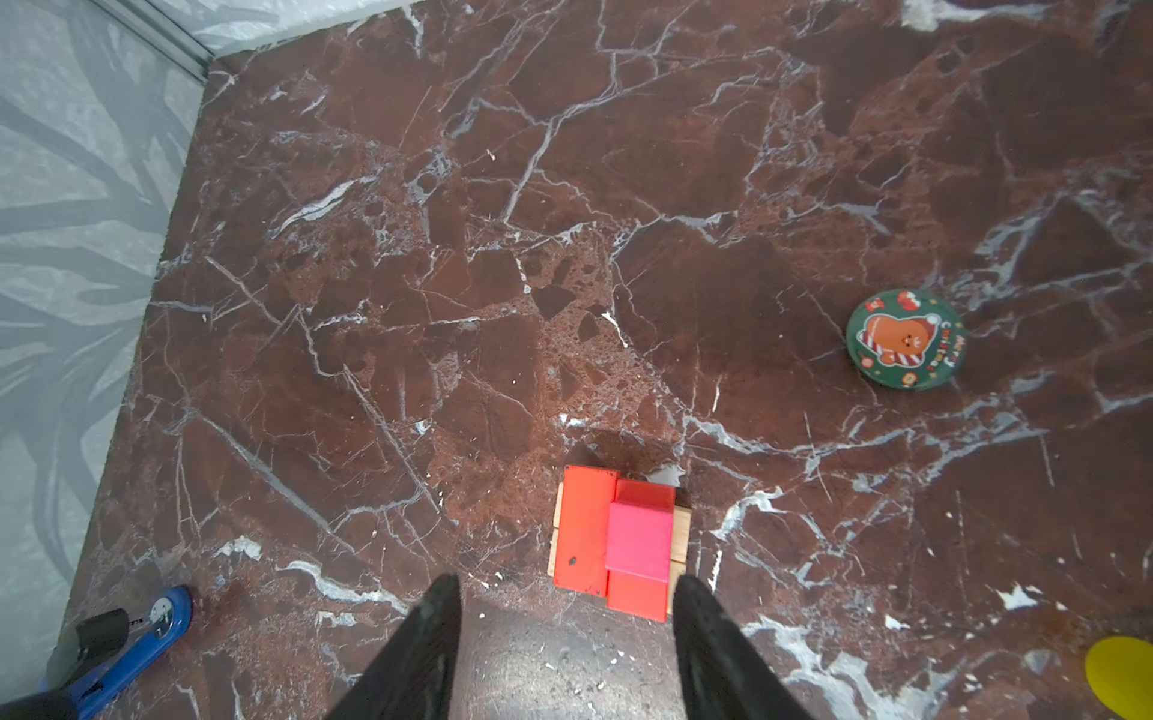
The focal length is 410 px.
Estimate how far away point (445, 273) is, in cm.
31.4
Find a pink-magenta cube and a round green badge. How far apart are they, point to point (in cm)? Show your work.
Pink-magenta cube: pixel (638, 551), depth: about 19.3 cm
Round green badge: pixel (907, 336), depth: about 20.4 cm
Gap in the image plane: about 16.8 cm
Depth gap = 20.4 - 19.3 = 1.1 cm
Straight-line distance = sqrt(gap in the image plane^2 + depth gap^2) = sqrt(16.8^2 + 1.1^2) = 16.8 cm
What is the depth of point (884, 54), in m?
0.238
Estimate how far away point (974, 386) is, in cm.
19.9
